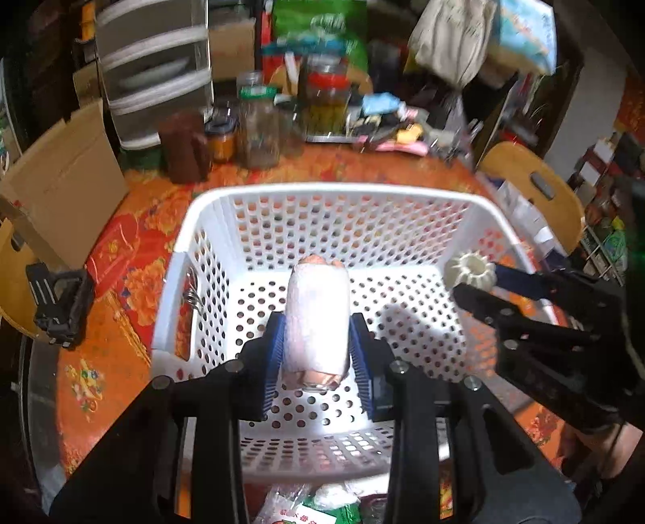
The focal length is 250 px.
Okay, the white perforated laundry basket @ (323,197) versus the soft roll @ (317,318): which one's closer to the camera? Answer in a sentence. In the depth comparison of the white perforated laundry basket @ (323,197) and the soft roll @ (317,318), the closer one is the soft roll.
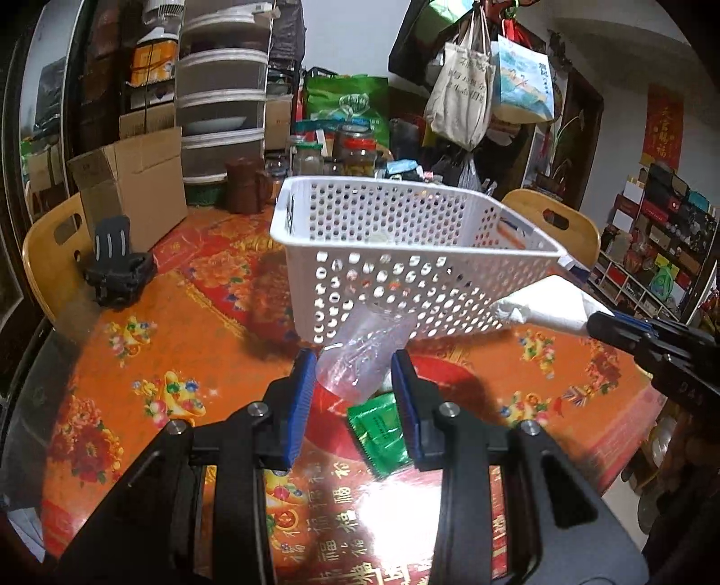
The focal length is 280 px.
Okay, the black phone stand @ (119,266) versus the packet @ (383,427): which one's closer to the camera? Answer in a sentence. In the depth comparison of the black phone stand @ (119,266) and the packet @ (383,427), the closer one is the packet.
